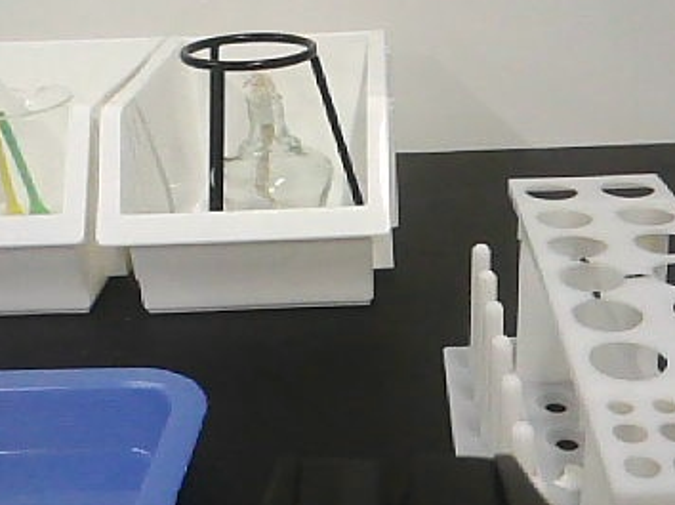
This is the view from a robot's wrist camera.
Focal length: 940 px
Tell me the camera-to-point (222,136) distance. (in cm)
About 54.6 centimetres
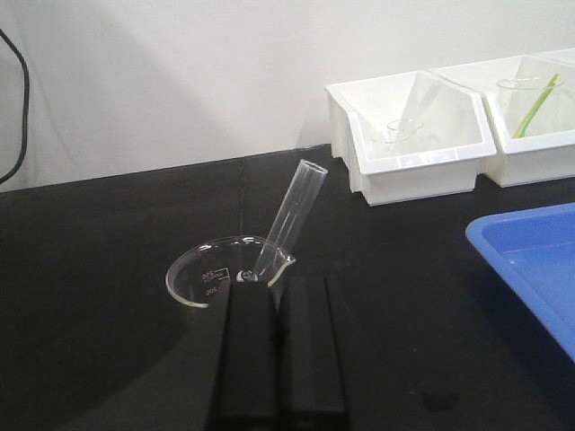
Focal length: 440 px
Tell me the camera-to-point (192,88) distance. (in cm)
About 73.1 centimetres
